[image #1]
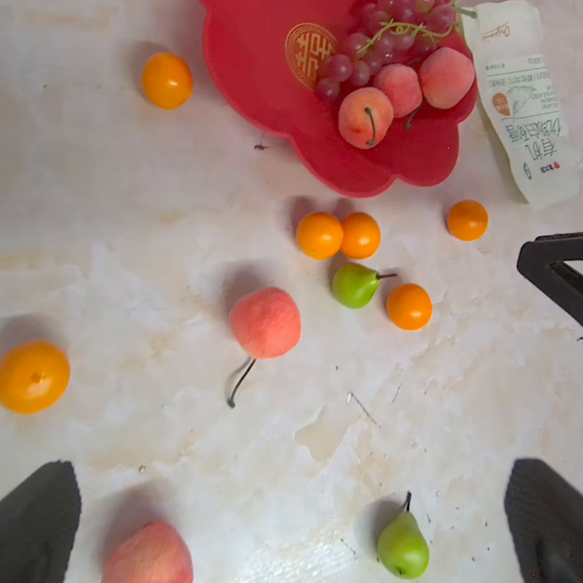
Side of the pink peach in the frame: right.
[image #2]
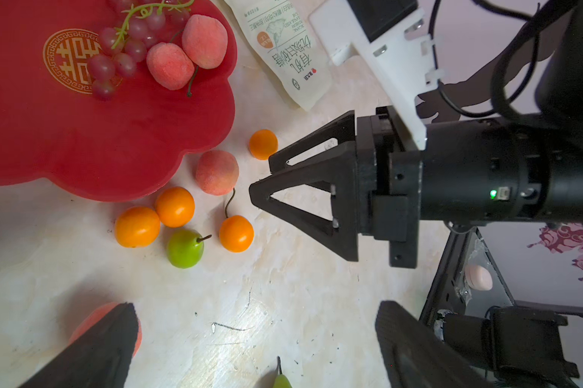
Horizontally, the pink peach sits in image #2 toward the left.
